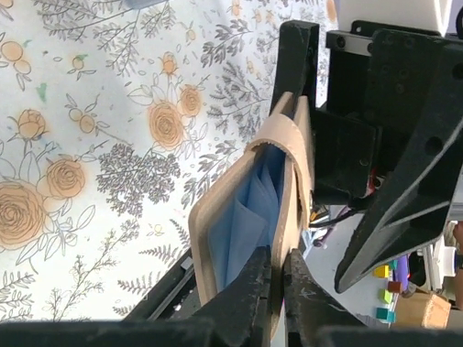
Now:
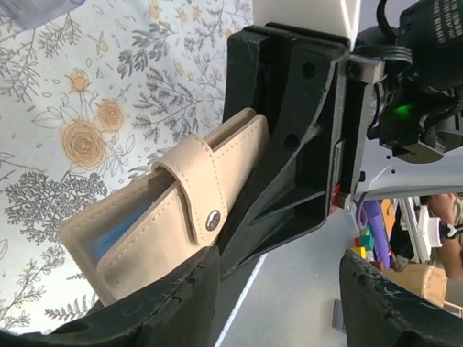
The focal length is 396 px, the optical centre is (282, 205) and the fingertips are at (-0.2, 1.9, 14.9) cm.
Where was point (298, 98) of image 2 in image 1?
[444, 99]
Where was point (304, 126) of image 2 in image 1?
[450, 130]
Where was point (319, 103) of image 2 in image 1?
out of view
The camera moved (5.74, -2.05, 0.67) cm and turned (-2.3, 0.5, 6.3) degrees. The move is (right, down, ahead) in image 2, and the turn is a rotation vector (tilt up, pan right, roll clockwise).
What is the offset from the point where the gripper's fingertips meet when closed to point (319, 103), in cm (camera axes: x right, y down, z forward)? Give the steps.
Same point in image 1: out of view, so can't triangulate
Estimated depth ≈ 17.7 cm
Right of the camera = (x - centre x) · depth / focal length = (319 - 282) · 17.7 / 396 = 1.7 cm
Down from the camera = (y - centre y) · depth / focal length = (103 - 205) · 17.7 / 396 = -4.6 cm
From the fingertips = (right, down, depth) - fingertips = (1.7, -4.6, 17.7) - (-0.2, 1.9, 14.9) = (1.9, -6.5, 2.8) cm
Between the fingers? no
